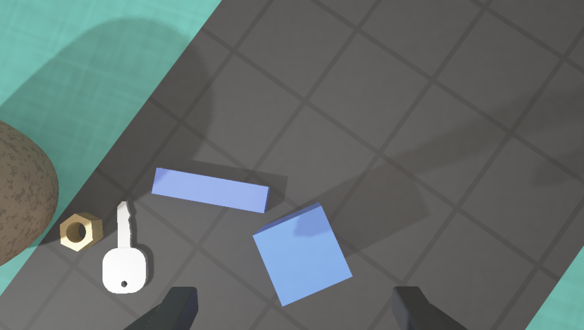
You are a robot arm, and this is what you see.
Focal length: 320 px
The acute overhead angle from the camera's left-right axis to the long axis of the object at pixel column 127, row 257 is 88 deg.
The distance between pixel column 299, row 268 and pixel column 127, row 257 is 11.1 centimeters.
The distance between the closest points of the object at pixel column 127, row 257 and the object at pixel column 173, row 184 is 1.9 centimeters.
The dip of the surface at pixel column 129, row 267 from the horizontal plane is 0 deg.
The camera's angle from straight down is 5 deg.
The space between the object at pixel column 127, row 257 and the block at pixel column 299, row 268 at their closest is 7.4 centimeters.
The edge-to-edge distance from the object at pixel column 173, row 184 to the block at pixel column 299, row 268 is 0.7 centimeters.
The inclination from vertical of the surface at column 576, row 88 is 90 deg.
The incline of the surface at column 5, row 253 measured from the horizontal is 81 deg.
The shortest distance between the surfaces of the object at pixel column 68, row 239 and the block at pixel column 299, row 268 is 9.9 centimeters.
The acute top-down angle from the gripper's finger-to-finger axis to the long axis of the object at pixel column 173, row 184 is 10 deg.
